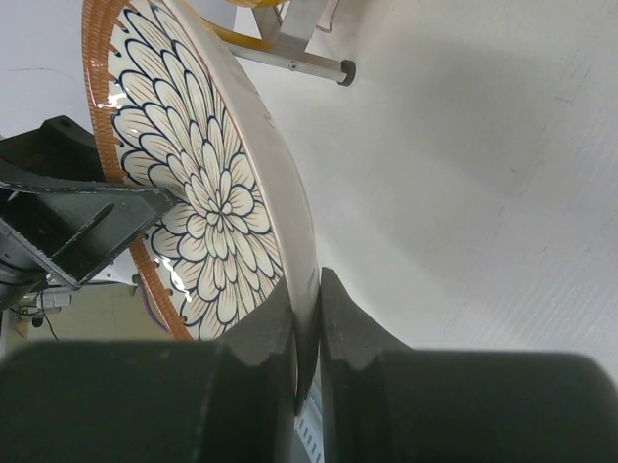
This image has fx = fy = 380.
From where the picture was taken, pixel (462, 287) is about 252 millimeters away.
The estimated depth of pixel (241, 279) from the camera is 195 millimeters.
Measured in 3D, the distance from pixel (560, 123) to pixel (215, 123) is 176 millimeters.
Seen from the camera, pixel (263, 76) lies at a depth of 543 millimeters.
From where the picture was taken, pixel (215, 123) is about 163 millimeters away.
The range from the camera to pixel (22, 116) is 639 millimeters.
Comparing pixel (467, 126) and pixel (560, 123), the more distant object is pixel (467, 126).
